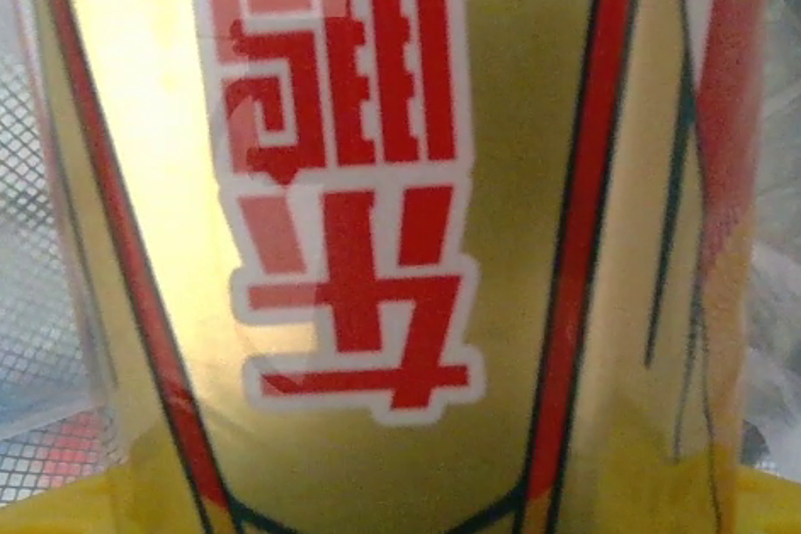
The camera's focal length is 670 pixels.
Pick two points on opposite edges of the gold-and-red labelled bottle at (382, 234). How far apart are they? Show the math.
True span ≈ 6.1 cm
Opposite edges: (62, 234), (749, 234)
Span in the image = 749 − 62 = 687 px
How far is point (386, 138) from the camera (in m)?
0.052
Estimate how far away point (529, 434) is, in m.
0.056
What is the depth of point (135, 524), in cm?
6.1
